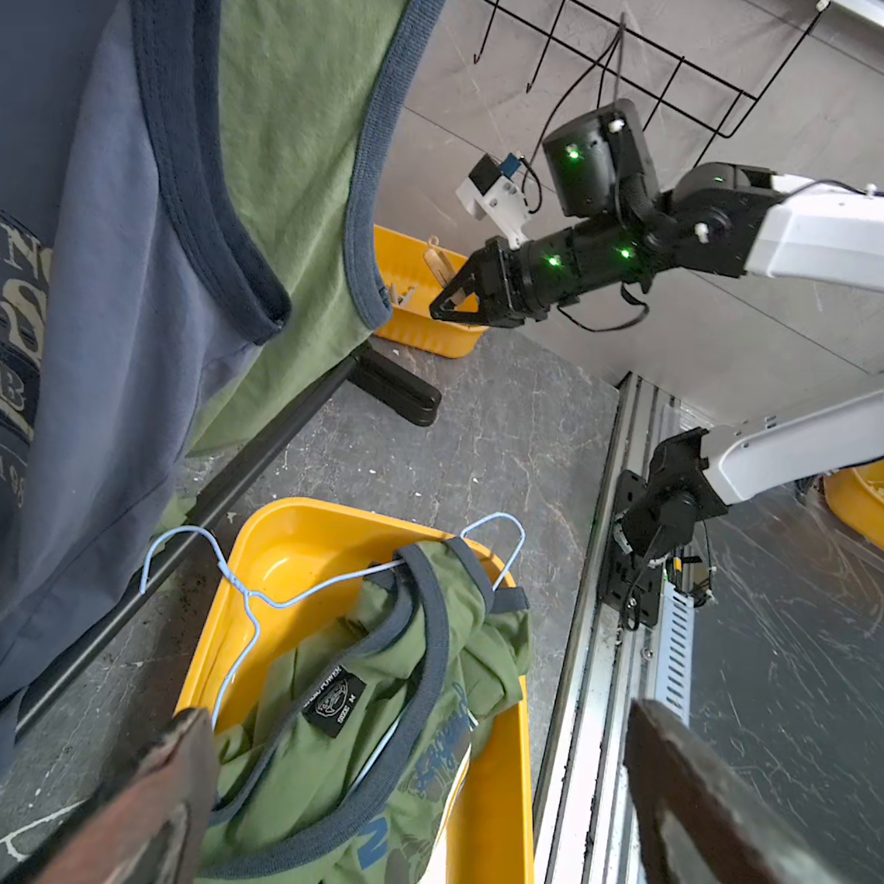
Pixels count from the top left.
> right of the claw: the small yellow bin at column 304, row 540? Write 1 for yes and 0 for no.
0
> How far back from the lens is the small yellow bin at column 304, row 540? In mm, please. Answer in a sentence.
The z-distance from the camera to the small yellow bin at column 304, row 540 is 479 mm.
